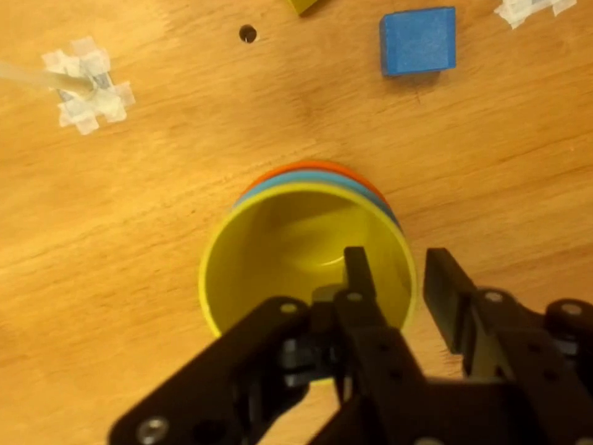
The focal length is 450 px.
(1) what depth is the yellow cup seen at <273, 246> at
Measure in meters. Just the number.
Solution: 0.248
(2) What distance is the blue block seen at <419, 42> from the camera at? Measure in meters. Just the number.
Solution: 0.224
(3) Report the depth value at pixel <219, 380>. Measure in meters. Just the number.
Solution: 0.093
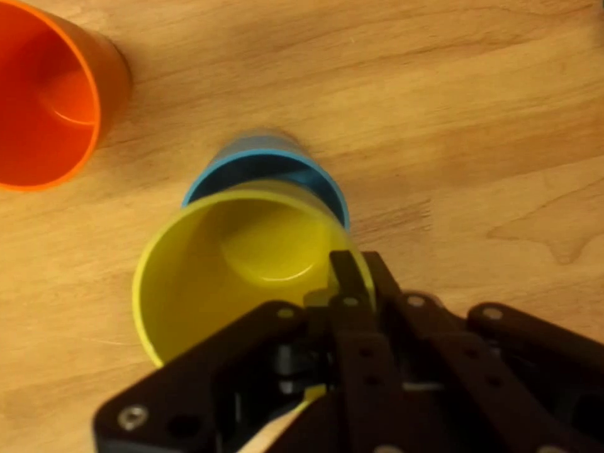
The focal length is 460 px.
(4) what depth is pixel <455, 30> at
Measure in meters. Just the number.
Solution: 0.263
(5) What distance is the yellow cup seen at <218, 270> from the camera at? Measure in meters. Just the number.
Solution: 0.229
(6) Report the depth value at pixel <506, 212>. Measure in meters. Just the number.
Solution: 0.307
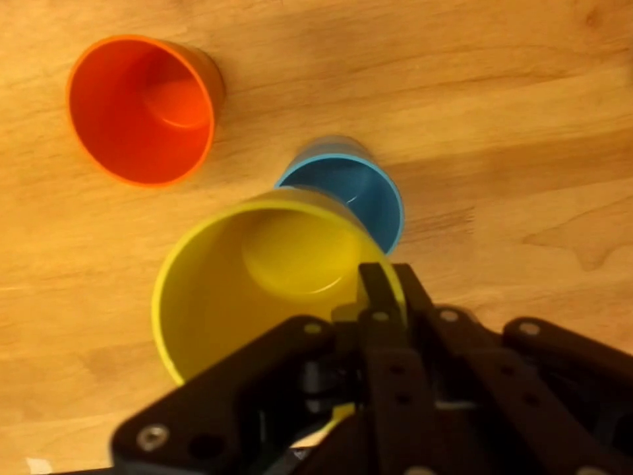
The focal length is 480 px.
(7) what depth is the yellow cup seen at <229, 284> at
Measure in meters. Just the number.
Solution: 0.212
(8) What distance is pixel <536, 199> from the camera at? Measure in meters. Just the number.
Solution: 0.355
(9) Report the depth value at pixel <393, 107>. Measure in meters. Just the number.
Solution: 0.328
